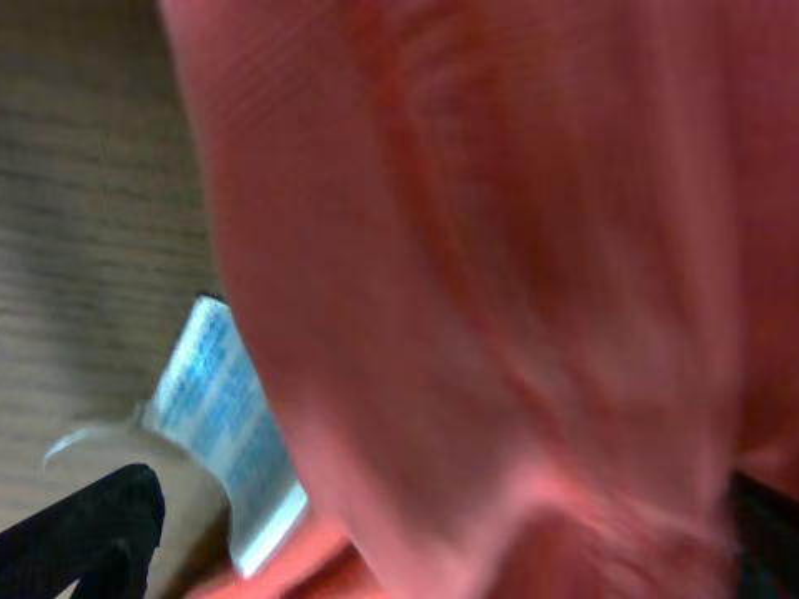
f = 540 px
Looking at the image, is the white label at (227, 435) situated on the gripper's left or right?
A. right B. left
B
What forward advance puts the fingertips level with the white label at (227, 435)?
9 millimeters
